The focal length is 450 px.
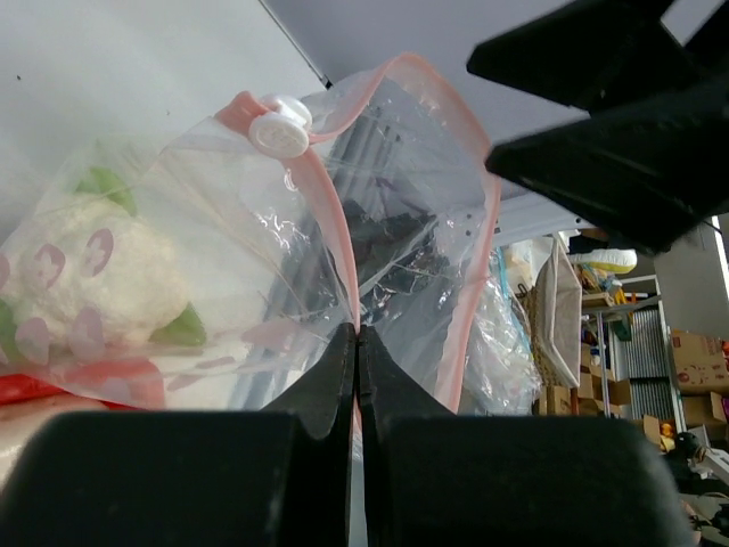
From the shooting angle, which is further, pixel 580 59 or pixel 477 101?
pixel 477 101

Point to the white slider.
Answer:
[279,132]

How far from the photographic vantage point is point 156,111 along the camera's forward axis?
1.393 ft

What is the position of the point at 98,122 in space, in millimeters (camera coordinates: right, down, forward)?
(-231, -134, 379)

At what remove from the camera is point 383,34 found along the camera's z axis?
63.8cm

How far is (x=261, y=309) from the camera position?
485 millimetres

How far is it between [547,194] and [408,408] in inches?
5.25

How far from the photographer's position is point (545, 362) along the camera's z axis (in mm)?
1159

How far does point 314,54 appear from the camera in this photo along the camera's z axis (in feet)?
2.17

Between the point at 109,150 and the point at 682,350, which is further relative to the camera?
the point at 682,350

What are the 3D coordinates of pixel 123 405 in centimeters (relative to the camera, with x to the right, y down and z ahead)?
(-17.7, 9.3, 32.1)

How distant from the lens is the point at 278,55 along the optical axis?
58.3cm

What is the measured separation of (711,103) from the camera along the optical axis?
145 millimetres

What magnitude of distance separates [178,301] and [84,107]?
7.23 inches

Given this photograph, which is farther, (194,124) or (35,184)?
(194,124)

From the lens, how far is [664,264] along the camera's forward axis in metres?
0.97

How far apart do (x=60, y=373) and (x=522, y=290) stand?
37.08 inches

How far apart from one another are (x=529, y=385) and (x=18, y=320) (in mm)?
803
